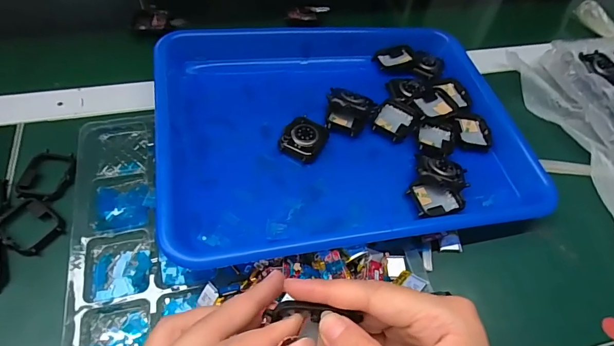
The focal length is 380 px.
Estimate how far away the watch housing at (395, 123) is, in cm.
36.7
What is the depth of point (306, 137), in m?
0.33
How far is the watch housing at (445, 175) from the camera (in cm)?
33.2
